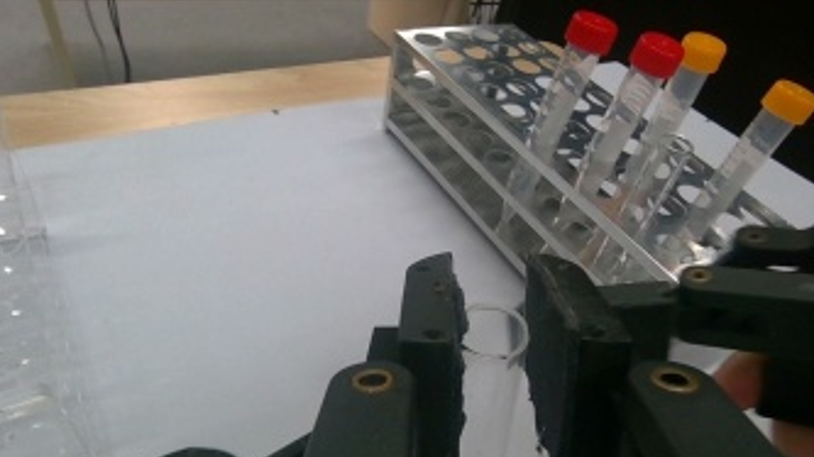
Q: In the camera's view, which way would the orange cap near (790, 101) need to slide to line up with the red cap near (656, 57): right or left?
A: Left
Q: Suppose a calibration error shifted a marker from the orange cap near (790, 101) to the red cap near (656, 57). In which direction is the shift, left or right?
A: Left
